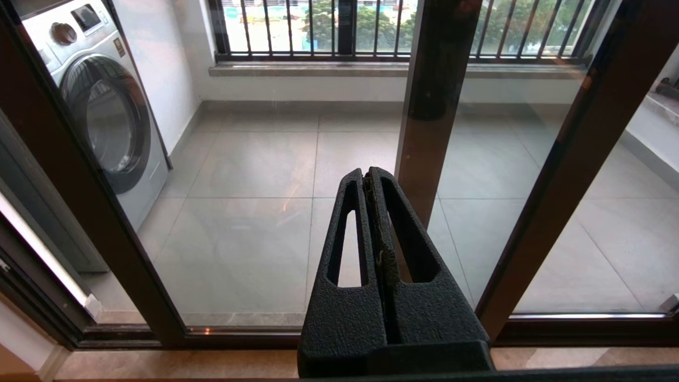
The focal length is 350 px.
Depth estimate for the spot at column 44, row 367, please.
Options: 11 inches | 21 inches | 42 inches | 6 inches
42 inches
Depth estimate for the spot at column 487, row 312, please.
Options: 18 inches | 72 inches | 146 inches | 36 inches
36 inches
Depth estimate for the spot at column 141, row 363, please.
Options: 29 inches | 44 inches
44 inches
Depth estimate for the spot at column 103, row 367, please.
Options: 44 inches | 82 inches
44 inches
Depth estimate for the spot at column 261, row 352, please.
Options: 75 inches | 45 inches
45 inches
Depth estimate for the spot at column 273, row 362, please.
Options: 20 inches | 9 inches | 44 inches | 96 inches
44 inches
